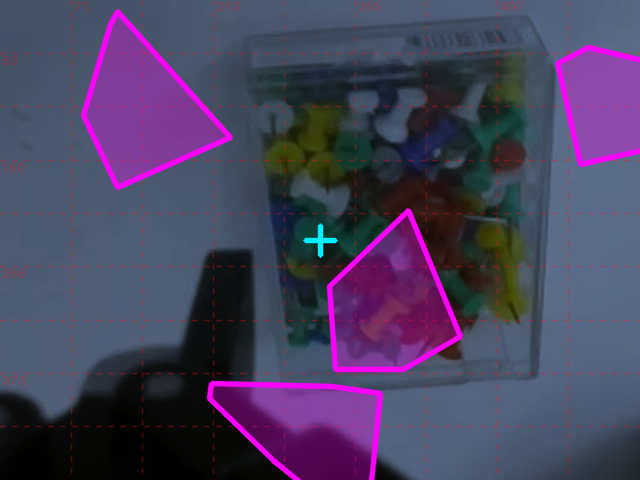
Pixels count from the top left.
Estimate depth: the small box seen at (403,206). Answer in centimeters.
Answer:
23.1cm
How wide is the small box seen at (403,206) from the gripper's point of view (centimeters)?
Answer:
6.6cm
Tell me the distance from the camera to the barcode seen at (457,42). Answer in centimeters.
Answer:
22.2cm
